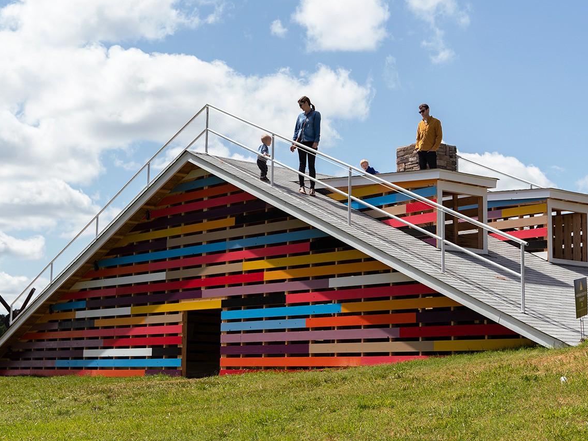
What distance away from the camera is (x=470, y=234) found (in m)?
17.9

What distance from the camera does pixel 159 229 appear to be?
2026 centimetres

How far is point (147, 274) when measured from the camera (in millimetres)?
20372

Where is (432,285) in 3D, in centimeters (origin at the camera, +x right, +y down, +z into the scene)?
(240, 113, 1325)

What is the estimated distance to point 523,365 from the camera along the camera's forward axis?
10651mm

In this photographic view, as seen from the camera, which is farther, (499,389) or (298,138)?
(298,138)

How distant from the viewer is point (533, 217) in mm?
19997

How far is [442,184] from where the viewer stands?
17.1m

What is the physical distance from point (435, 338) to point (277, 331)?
391 centimetres

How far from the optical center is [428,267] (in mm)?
13793

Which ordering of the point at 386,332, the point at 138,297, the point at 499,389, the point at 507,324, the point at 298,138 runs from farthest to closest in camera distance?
the point at 138,297
the point at 298,138
the point at 386,332
the point at 507,324
the point at 499,389

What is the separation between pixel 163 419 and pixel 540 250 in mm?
12598

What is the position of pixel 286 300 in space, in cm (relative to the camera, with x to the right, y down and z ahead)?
(-15, 173, 1644)

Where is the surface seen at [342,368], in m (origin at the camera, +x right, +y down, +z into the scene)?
(0.95, 2.90, 14.92)

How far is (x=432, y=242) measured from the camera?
16.7 meters

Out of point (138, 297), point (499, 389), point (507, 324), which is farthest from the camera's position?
point (138, 297)

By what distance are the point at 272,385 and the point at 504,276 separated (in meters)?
5.41

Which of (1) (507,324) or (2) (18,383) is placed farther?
(2) (18,383)

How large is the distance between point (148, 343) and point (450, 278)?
31.4 ft

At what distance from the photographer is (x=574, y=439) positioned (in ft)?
22.8

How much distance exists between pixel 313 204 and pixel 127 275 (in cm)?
707

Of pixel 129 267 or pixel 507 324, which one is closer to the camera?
pixel 507 324

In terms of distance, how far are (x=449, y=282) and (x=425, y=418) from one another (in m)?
4.83
